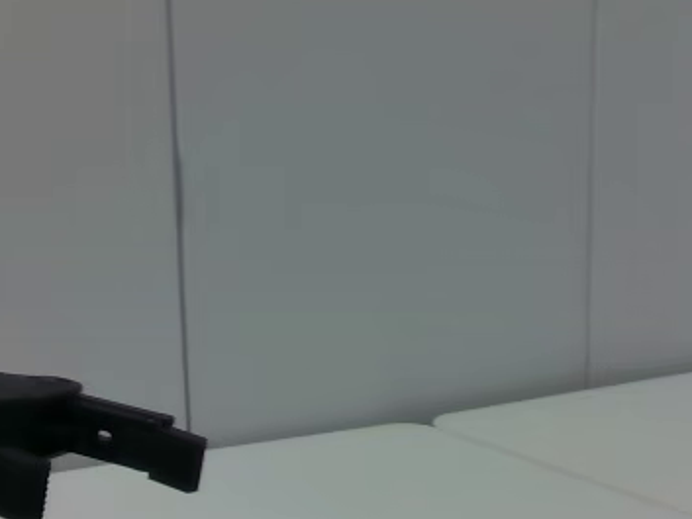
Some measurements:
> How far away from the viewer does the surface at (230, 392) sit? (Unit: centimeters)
The camera is 92.2 cm from the surface at (230, 392).
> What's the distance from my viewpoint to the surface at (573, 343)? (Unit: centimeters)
107.0 cm, roughly.
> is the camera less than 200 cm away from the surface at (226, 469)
Yes.
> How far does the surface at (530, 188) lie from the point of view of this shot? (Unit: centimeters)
Depth: 102.9 cm.
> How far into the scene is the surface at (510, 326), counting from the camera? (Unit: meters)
I'd estimate 1.037 m.
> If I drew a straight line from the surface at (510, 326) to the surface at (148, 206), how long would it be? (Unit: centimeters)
I get 34.5 cm.
